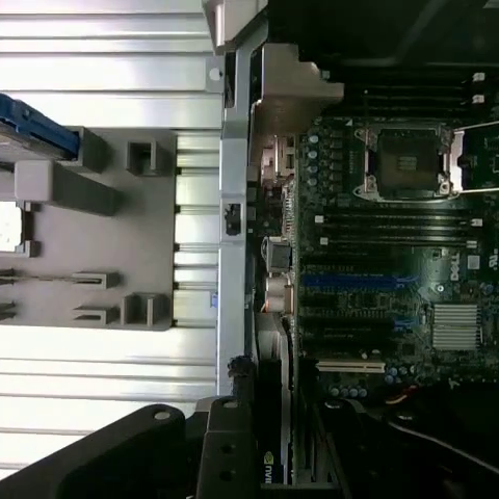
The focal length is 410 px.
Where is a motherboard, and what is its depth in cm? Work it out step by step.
Pixel: (422, 213)
Edges: (421, 116), (433, 383)
Span in the image = √((433 - 421)² + (383 - 116)²) = 267 px
True span ≈ 26.2 cm
Depth = focal length × true span / span in the image = 410 × 26.2 / 267 = 40.2 cm
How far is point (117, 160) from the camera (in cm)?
42.3
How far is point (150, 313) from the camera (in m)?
0.385
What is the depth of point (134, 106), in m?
0.426
